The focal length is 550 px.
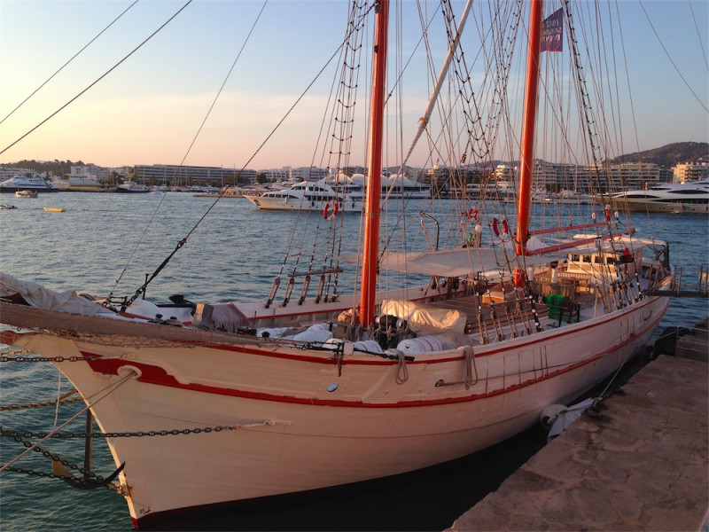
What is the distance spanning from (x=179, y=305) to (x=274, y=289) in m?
2.11

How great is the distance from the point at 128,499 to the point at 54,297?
3.08 metres

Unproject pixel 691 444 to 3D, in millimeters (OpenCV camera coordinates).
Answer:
(4987, 2641, 8188)

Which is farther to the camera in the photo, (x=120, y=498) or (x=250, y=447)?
(x=120, y=498)

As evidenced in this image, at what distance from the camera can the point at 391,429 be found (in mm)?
7898

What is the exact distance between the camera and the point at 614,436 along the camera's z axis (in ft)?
27.8

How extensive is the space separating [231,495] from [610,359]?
921 centimetres

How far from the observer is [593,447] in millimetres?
8125

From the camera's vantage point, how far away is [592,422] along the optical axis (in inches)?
352

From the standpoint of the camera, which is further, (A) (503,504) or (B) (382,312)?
(B) (382,312)

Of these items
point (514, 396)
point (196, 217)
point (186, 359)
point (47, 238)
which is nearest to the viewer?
point (186, 359)

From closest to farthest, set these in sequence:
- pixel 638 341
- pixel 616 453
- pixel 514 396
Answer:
1. pixel 616 453
2. pixel 514 396
3. pixel 638 341

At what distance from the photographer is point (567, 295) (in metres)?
12.4

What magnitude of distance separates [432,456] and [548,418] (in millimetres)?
2862

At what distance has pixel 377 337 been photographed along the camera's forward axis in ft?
28.4

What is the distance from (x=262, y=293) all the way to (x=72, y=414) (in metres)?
13.1

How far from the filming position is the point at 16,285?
567 cm

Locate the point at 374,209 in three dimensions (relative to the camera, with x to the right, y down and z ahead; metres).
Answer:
(0.31, -0.86, 8.51)

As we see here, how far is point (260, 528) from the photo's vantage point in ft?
25.2

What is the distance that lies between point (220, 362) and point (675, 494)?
5.86m

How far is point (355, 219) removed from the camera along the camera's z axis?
74500 millimetres

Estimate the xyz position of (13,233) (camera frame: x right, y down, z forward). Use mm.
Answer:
(-25719, -2441, 41781)

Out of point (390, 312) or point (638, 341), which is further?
point (638, 341)
